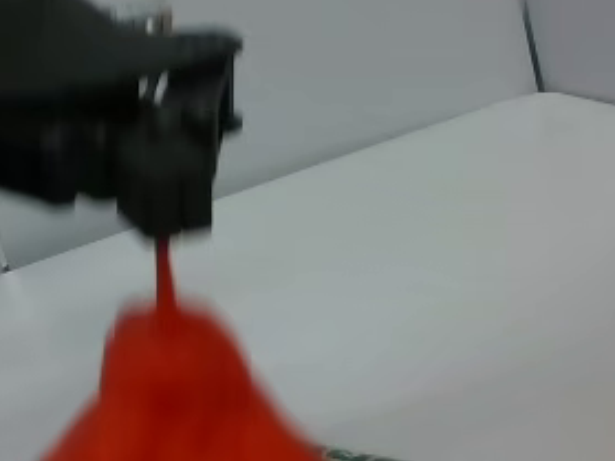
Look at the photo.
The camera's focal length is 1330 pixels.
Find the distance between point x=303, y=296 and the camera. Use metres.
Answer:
0.706
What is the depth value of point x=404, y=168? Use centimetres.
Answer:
88.1
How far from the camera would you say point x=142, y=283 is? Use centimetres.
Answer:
78.8
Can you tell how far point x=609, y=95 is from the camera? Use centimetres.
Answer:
91.5
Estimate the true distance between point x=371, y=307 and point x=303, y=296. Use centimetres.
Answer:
4.8
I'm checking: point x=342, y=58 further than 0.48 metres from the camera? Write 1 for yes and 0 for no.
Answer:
1
